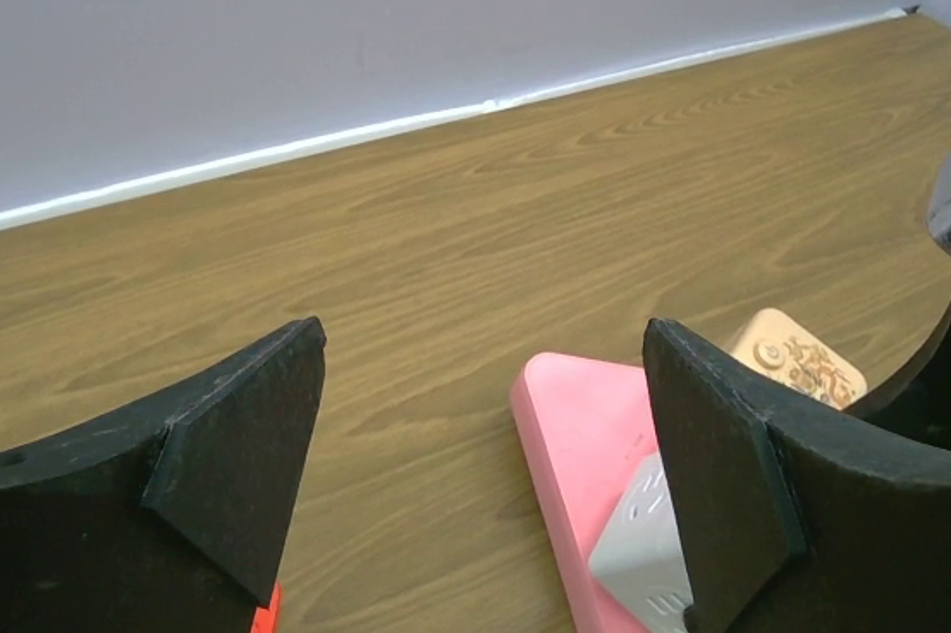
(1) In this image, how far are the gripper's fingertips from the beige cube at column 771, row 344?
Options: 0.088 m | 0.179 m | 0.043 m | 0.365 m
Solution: 0.179 m
